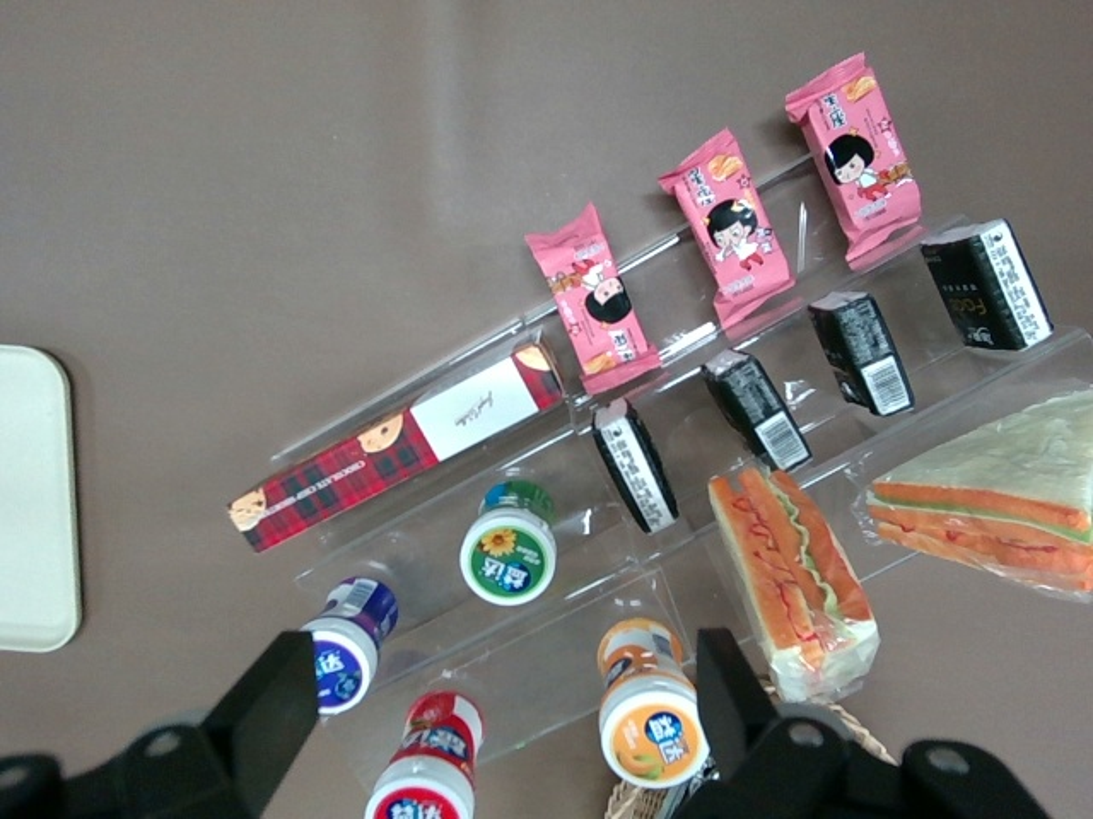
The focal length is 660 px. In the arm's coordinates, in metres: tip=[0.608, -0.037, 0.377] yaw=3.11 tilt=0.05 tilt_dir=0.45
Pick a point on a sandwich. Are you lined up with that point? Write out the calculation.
Sandwich: at (806, 601)
Spot straight below the gripper: (563, 409)
Offset right in the picture: about 0.121 m
Offset up in the picture: about -0.061 m
Picture right, in the arm's axes = (cos(yaw), sin(yaw)) = (cos(3.11), sin(3.11)) = (-1.000, 0.032)
Picture up, in the arm's axes = (-sin(yaw), cos(yaw)) = (-0.032, -1.000)
Move = offset right * picture right + offset up * picture up = 0.121 * (-1.000, 0.032) + (-0.061) * (-0.032, -1.000) = (-0.119, 0.065) m
Target = tip + move = (0.608, -0.037) + (-0.119, 0.065) = (0.489, 0.028) m
Length of the move = sqrt((-0.119)^2 + 0.065^2) = 0.136 m
Lined up (within 0.02 m)? 0.136 >= 0.02, so no
